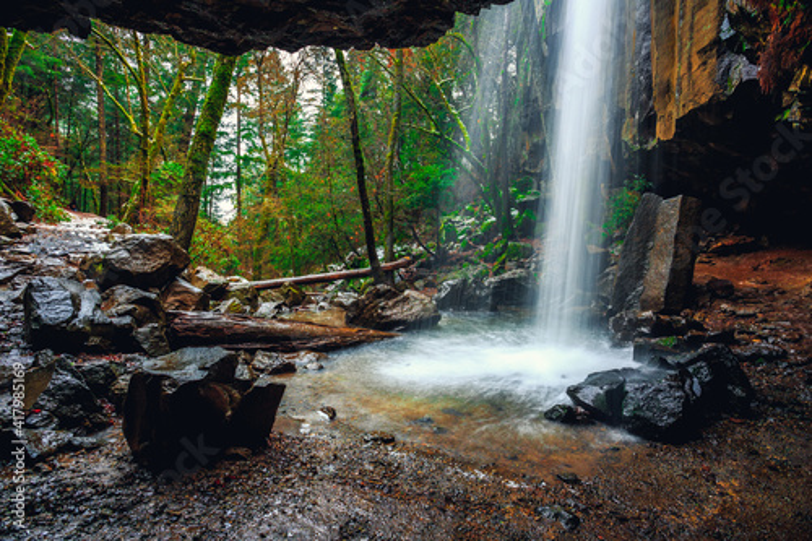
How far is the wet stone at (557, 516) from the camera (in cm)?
186.9
